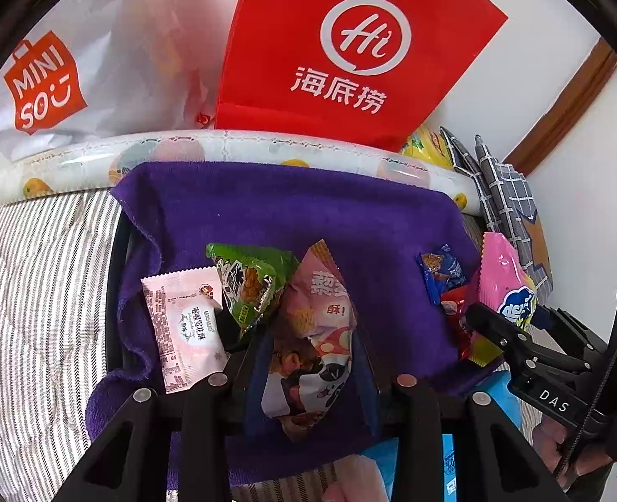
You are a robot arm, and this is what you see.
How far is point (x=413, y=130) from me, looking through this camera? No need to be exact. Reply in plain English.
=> Seen from the camera, point (x=413, y=130) lies at a depth of 27 cm.
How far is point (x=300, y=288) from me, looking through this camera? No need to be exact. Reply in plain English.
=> Seen from the camera, point (x=300, y=288) lies at a depth of 13 cm.
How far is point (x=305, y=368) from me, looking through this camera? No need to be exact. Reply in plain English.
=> Seen from the camera, point (x=305, y=368) lies at a depth of 11 cm.
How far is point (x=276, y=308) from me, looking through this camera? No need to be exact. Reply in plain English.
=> Seen from the camera, point (x=276, y=308) lies at a depth of 12 cm.
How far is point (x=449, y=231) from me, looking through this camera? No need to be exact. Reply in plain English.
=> Seen from the camera, point (x=449, y=231) lies at a depth of 27 cm.
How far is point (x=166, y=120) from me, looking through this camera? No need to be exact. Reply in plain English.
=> Seen from the camera, point (x=166, y=120) lies at a depth of 19 cm.
